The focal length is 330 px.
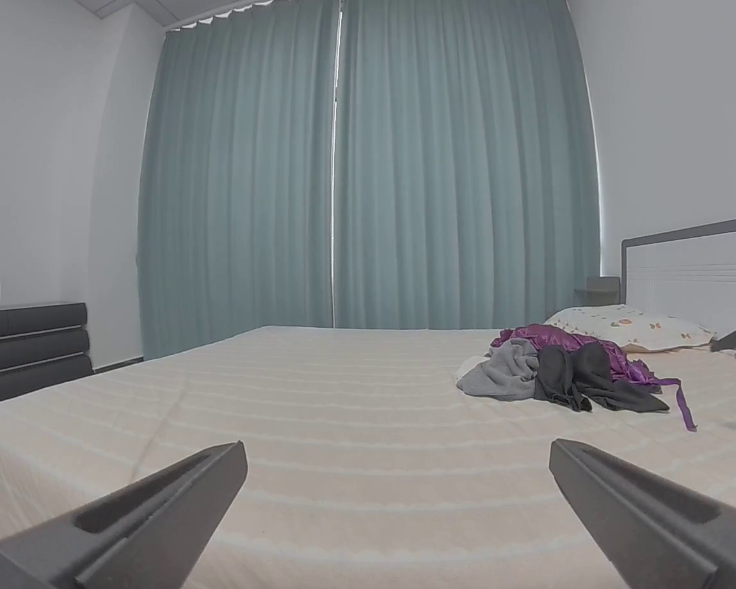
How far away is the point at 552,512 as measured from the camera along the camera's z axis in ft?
1.01

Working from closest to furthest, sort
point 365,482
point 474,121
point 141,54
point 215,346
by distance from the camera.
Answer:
point 365,482, point 215,346, point 474,121, point 141,54

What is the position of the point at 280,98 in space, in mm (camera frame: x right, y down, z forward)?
(-625, -1347, 2068)

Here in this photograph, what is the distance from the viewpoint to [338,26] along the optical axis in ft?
6.46

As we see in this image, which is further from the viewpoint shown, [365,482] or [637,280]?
[637,280]

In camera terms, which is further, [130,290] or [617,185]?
[130,290]

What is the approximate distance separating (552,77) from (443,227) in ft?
4.21

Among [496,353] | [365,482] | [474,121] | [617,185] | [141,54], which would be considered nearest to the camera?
[365,482]

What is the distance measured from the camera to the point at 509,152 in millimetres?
1833

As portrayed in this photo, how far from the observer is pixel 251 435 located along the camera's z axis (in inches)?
21.28

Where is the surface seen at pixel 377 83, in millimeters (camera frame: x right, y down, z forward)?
(44, -1379, 1947)

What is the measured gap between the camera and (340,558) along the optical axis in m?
0.28

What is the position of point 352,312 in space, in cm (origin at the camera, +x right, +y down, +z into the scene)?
(-9.8, 11.3, 205.8)

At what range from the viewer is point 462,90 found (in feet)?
6.09

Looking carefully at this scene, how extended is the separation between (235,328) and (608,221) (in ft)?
8.14

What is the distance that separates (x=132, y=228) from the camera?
2.27 m

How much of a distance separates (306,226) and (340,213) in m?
0.23

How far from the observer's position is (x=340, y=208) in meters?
2.03

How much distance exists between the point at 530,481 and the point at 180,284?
98.11 inches

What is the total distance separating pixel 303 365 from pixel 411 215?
1281mm

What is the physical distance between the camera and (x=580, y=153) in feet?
5.72

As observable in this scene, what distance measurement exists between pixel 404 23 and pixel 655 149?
5.907ft

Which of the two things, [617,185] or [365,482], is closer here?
[365,482]
